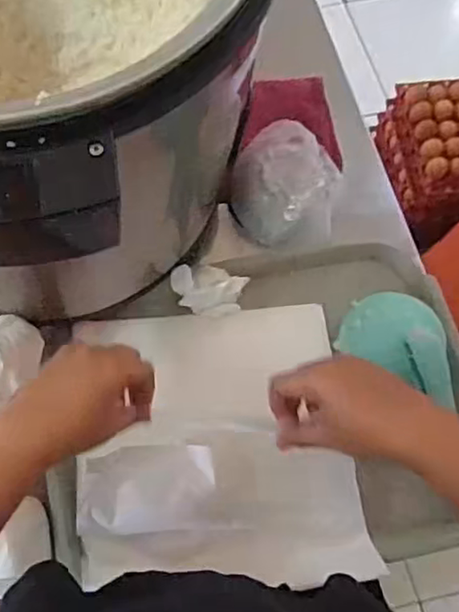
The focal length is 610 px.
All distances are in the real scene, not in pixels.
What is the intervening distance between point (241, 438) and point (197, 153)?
25.2 cm

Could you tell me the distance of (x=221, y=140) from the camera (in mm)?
527

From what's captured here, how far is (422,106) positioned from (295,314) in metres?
0.97

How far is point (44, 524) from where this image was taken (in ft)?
1.67

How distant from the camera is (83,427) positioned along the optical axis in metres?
0.43

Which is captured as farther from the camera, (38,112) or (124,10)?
(124,10)

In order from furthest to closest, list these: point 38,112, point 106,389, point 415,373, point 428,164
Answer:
point 428,164 > point 415,373 > point 106,389 > point 38,112

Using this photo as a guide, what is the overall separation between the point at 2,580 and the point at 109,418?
17.0 cm

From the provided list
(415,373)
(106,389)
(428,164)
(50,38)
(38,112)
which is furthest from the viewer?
(428,164)

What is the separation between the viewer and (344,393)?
1.547 feet

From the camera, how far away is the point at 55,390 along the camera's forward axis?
1.367 feet

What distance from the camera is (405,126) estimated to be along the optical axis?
4.790 ft

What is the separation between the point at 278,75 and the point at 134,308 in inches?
13.54

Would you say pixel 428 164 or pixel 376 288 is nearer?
pixel 376 288

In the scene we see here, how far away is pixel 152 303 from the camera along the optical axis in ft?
1.93

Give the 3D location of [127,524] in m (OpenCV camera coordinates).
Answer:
(-0.090, 0.188, 0.510)

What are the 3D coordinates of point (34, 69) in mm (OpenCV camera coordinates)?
(-173, -208, 523)

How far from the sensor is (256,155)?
620 millimetres

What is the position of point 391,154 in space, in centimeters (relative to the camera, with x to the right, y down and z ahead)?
(35.4, -34.2, 151.5)

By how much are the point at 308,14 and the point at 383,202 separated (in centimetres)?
26.3

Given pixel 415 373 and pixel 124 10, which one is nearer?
pixel 124 10

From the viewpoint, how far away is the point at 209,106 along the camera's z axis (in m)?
0.47

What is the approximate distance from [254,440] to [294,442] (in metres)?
0.07
